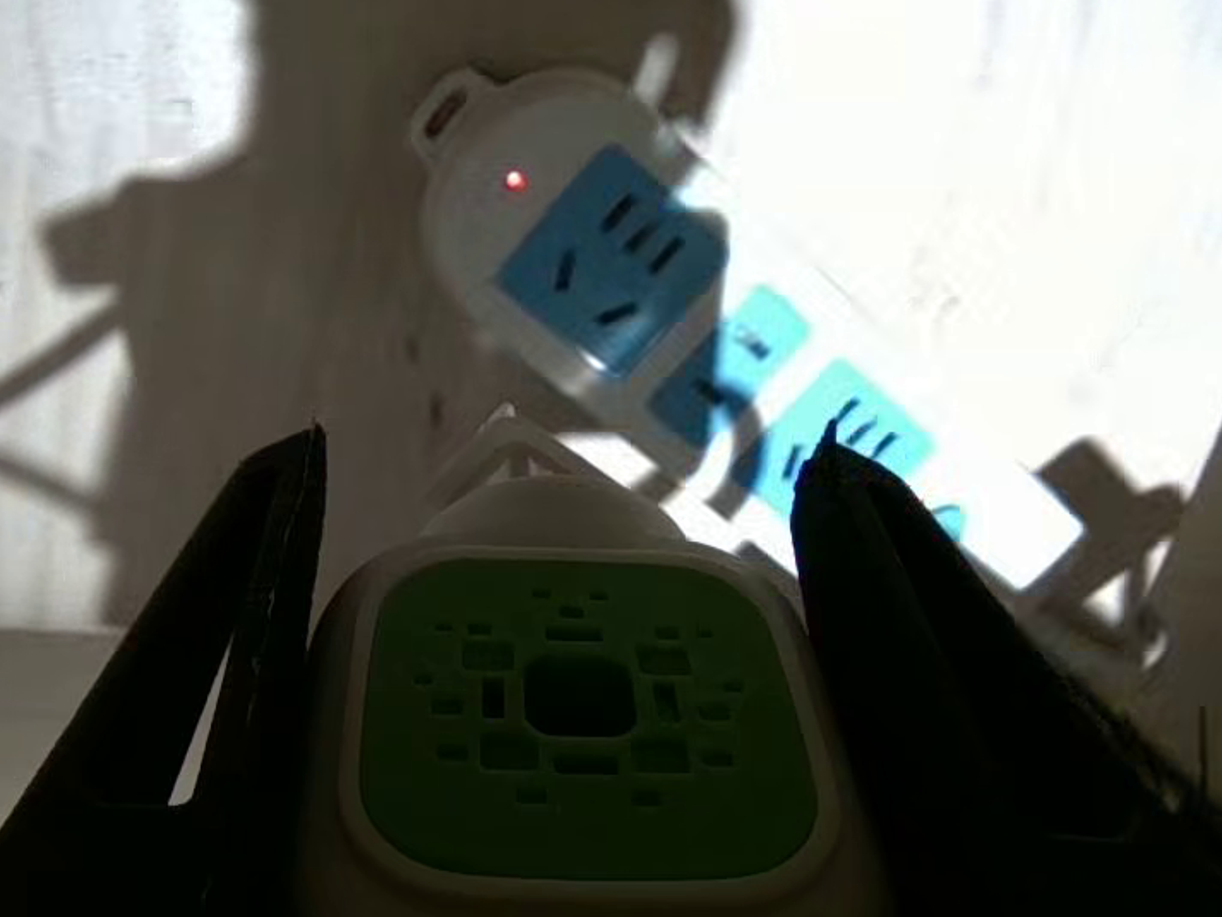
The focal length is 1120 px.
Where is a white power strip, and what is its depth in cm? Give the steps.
Location: (599, 254)
Endpoints: (633, 441), (804, 261)
Span in pixels = √((804 - 633)² + (441 - 261)²) = 248 px
Actual span ≈ 5.1 cm
Depth = focal length × actual span / span in pixels = 1120 × 5.1 / 248 = 23.0 cm
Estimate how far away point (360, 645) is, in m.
0.091
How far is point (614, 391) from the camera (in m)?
0.228
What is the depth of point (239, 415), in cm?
26.6
